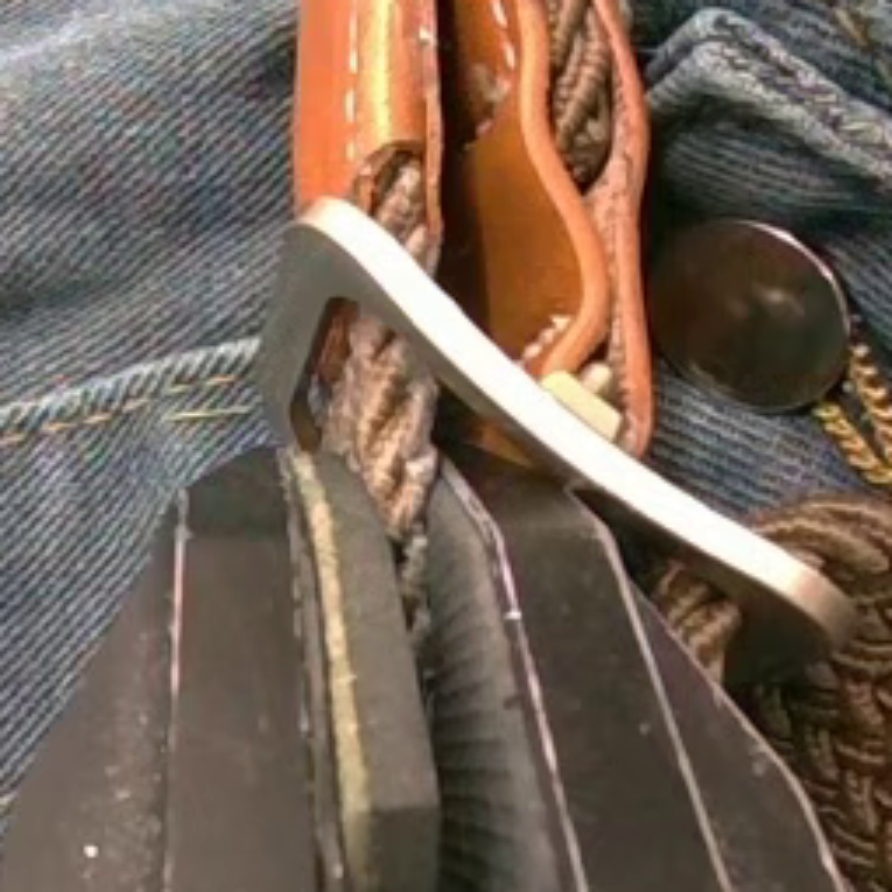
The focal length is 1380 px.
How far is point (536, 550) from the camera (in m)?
0.074
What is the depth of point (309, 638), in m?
0.069
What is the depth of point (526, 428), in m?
0.078
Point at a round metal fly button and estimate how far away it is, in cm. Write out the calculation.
Location: (746, 309)
Endpoints: (748, 222), (748, 407)
Apparent size = 407 - 222 = 185 px
True size ~ 1.3 cm
Distance = focal length * true size / apparent size = 1380 * 1.3 / 185 = 9.7 cm
